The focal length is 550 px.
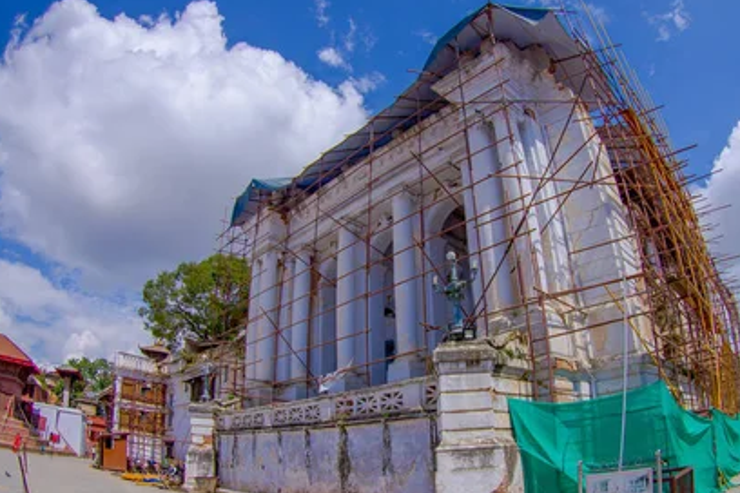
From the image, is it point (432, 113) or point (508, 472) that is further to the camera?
point (432, 113)

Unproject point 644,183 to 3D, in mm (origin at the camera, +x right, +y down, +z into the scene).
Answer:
(9762, -2212, 19047)

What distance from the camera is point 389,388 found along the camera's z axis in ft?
44.5

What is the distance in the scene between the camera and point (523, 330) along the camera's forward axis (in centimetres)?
1447

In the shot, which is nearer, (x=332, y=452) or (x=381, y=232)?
(x=332, y=452)

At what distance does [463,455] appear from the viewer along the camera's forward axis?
10.4m

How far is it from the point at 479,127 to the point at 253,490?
14.0 m

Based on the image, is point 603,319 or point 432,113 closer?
point 603,319

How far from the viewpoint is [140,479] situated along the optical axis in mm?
25942

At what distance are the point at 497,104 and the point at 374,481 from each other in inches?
464

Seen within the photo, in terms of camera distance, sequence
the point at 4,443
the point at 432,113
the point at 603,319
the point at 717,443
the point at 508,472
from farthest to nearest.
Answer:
1. the point at 4,443
2. the point at 432,113
3. the point at 603,319
4. the point at 717,443
5. the point at 508,472

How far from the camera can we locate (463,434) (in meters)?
10.8

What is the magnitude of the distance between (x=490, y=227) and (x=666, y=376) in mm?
6702

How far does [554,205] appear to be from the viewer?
17343mm

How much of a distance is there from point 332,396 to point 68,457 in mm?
35528

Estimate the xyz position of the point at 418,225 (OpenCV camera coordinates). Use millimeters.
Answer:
(1911, -793, 21339)

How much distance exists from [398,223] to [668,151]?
10519 mm

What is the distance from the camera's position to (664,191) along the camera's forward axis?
1755cm

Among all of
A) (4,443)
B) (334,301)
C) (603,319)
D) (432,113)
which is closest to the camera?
(603,319)

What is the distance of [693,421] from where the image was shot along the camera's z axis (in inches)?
445

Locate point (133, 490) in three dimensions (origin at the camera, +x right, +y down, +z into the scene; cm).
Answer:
(-857, 888, 1987)

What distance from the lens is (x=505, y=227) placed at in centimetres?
1657

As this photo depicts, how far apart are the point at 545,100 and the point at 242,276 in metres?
26.4
